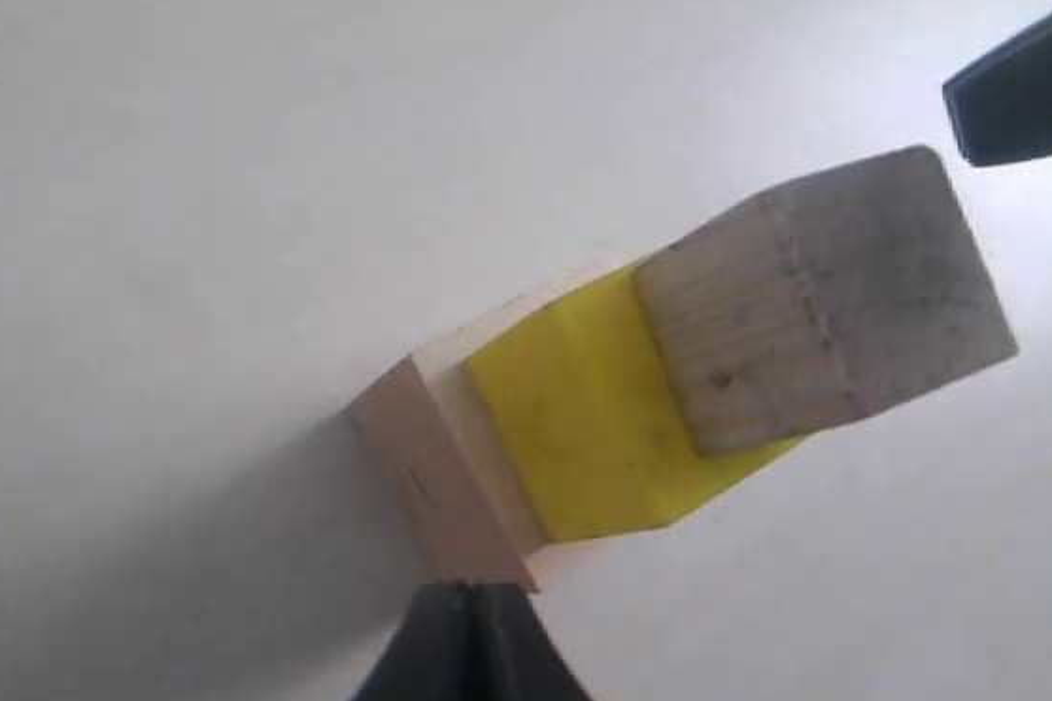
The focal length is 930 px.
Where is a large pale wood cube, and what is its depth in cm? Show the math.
Pixel: (835, 297)
Edges: (777, 188), (863, 416)
Apparent span = sqrt((863 - 777)^2 + (416 - 188)^2) = 244 px
Real span ≈ 4.6 cm
Depth = focal length * real span / apparent span = 930 * 4.6 / 244 = 17.5 cm
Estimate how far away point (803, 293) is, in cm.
17.7
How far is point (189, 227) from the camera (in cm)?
32.8
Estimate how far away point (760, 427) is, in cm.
19.5
